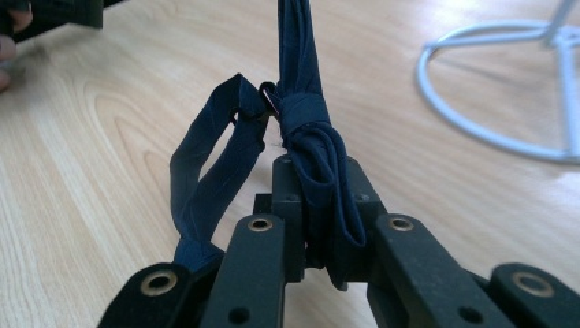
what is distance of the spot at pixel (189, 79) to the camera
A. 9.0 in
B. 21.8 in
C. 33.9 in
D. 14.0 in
A
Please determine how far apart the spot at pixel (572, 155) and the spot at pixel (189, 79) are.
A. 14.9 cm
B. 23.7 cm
B
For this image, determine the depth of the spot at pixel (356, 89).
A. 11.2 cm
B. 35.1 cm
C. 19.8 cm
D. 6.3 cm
C
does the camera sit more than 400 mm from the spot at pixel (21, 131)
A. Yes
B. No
B
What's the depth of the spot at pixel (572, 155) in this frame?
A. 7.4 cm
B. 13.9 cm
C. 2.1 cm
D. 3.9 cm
B
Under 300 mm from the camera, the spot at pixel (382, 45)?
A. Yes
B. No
A
